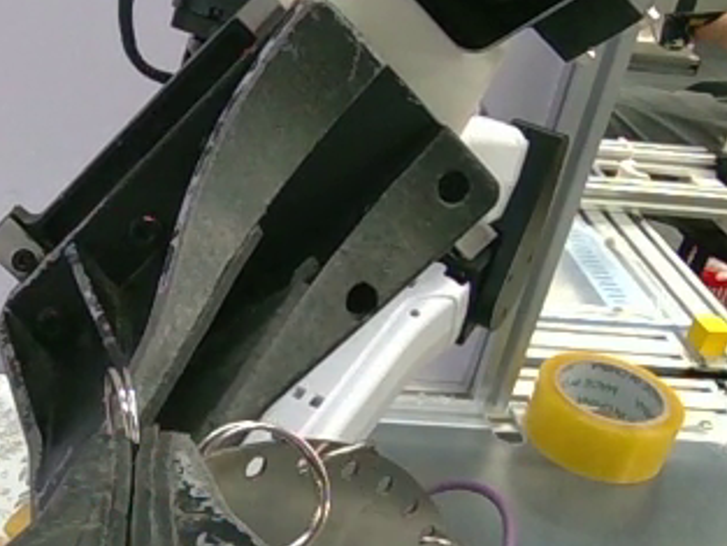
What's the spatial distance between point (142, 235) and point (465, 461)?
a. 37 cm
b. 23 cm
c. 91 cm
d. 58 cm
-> d.
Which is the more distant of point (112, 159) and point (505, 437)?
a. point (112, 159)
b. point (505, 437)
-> b.
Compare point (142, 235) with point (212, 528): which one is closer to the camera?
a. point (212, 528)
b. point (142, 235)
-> a.
